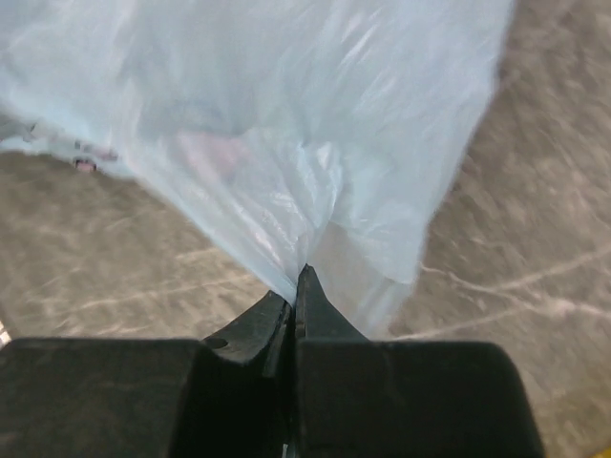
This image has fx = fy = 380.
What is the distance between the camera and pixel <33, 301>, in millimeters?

372

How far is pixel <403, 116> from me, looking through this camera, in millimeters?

286

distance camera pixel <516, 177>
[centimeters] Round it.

28

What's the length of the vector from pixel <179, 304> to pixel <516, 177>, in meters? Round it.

0.30

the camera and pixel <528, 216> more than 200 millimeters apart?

Yes

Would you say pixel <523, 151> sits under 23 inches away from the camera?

Yes

